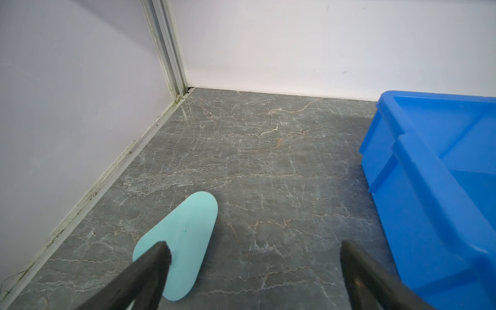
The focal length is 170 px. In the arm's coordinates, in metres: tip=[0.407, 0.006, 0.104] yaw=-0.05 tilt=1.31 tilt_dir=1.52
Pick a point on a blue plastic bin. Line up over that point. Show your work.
Blue plastic bin: pixel (427, 149)
Where the gripper would land: (251, 296)
Offset right in the image ~ 0.139 m
Offset up in the image ~ 0.064 m
Image right, in the arm's axes = (cos(yaw), sin(yaw)) = (cos(-0.05), sin(-0.05)) = (0.999, -0.050)
Image up, in the arm's axes = (-sin(yaw), cos(yaw)) = (0.050, 0.999)
Move = offset right * image right + offset up * image up = 0.139 * (0.999, -0.050) + 0.064 * (0.050, 0.999) = (0.142, 0.057) m
New position = tip + move = (0.407, 0.006) + (0.142, 0.057) = (0.549, 0.063) m
Distance to move = sqrt(0.142**2 + 0.057**2) = 0.153 m
Lined up already (within 0.02 m)? 0.153 >= 0.02, so no
